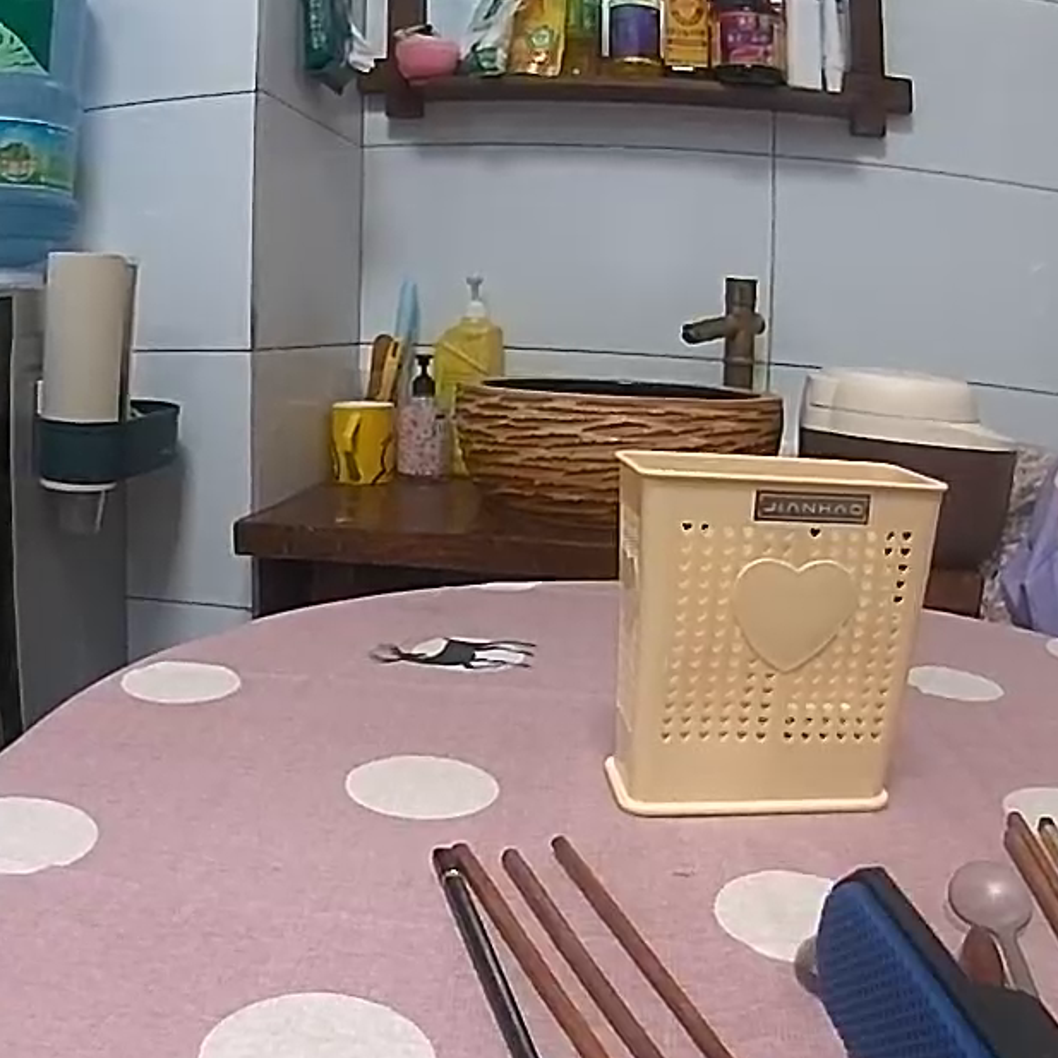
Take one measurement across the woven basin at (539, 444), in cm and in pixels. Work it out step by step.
Actual span ≈ 34.8 cm
Opposite edges: (459, 445), (771, 454)
Span in pixels = √((771 - 459)² + (454 - 445)²) = 312 px
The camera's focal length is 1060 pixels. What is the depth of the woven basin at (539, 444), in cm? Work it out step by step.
Distance = focal length · actual span / span in pixels = 1060 · 34.8 / 312 = 118.2 cm
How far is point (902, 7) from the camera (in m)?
1.224
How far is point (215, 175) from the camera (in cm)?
112.9
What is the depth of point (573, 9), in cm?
127.7
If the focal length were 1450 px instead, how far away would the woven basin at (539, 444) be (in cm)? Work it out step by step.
Distance = focal length · actual span / span in pixels = 1450 · 34.8 / 312 = 161.7 cm
